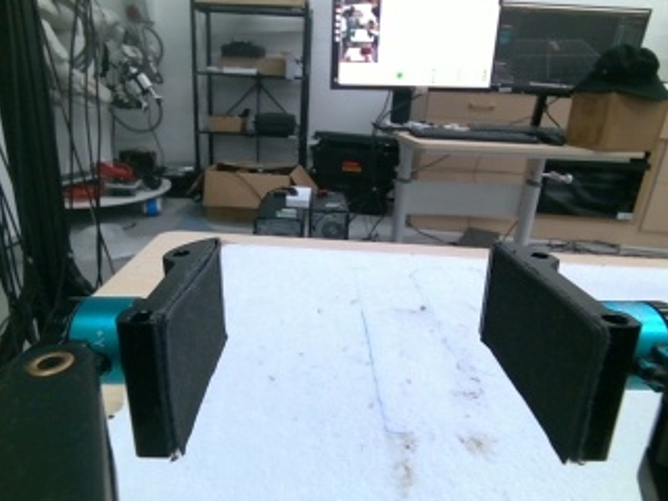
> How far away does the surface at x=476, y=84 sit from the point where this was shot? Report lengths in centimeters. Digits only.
177
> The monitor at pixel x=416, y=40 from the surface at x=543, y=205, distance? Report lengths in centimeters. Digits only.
149
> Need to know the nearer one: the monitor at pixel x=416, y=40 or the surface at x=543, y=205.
monitor at pixel x=416, y=40
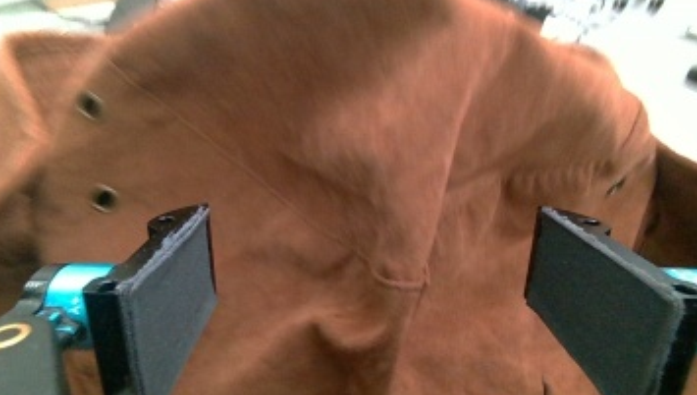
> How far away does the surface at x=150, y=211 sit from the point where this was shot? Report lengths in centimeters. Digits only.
17
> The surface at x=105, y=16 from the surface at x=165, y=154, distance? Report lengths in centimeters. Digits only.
225
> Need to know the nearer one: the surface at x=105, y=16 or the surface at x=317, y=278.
surface at x=317, y=278
